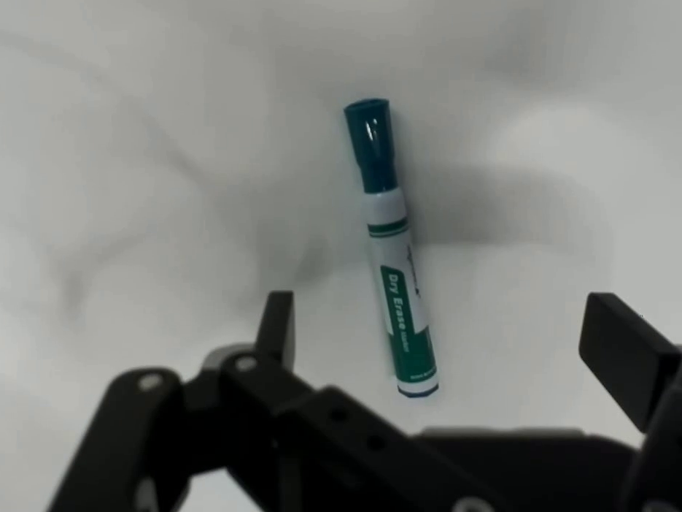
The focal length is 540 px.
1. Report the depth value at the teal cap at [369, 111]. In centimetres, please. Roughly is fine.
The depth is 21 centimetres.
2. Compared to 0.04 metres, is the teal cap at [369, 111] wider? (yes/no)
No.
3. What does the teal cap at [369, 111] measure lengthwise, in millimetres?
Looks like 37 millimetres.
